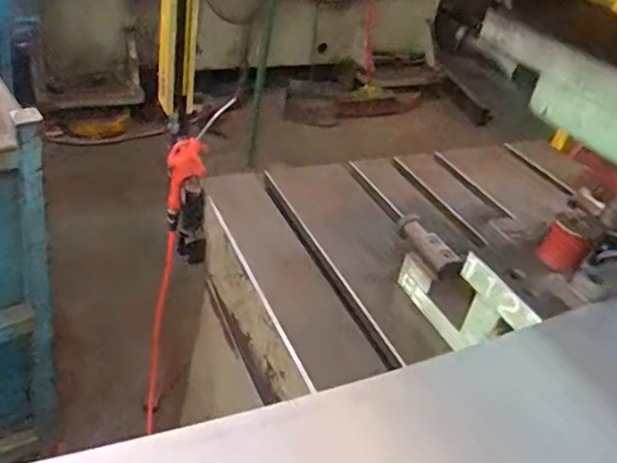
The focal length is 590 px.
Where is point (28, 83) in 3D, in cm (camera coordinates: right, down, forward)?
(-113.3, -59.3, 220.5)

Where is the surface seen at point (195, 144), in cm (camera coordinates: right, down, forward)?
(-19.2, -14.7, 97.6)

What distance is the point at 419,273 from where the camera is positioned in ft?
2.85

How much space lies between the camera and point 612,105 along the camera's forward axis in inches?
22.71

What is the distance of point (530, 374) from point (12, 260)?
2.961 feet

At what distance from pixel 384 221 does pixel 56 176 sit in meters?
1.81

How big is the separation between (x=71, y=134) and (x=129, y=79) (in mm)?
335

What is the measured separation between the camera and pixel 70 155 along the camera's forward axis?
2381 millimetres

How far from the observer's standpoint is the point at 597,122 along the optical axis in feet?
1.91

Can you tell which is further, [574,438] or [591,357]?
[591,357]

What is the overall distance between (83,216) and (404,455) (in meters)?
2.27

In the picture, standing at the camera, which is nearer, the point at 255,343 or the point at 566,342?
the point at 566,342

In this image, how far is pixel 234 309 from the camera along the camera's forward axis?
941 mm

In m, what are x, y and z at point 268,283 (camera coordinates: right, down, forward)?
(-0.061, 0.071, 0.858)

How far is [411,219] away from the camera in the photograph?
88.6 cm

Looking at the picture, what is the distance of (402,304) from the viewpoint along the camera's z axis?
3.020 ft

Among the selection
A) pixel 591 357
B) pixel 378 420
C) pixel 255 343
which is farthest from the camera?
pixel 255 343

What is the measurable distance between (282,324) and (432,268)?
0.710 feet

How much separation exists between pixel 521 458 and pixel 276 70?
2.42 metres

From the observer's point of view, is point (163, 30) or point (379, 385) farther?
point (163, 30)

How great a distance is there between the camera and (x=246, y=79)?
2712mm

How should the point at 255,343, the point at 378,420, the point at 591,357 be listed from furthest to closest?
the point at 255,343 → the point at 591,357 → the point at 378,420

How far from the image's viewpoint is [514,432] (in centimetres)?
54.2
